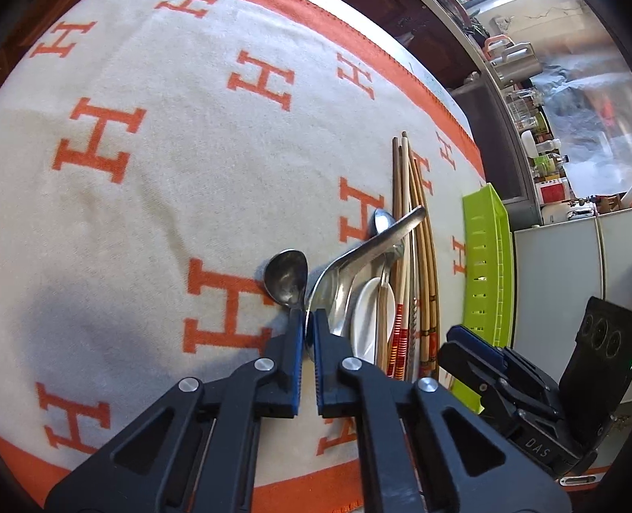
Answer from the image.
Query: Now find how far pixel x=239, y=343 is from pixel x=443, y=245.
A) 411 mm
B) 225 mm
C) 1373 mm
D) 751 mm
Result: B
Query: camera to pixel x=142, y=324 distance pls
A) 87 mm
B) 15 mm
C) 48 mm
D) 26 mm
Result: A
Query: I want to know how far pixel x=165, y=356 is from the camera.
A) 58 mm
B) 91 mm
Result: B
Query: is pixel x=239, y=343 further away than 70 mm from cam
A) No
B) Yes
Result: B
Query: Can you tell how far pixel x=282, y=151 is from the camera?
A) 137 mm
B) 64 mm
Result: A
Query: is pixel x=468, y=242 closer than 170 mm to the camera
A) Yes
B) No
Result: B
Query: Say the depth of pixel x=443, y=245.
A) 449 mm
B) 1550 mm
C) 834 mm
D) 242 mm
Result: D
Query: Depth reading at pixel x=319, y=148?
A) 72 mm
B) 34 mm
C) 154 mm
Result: C
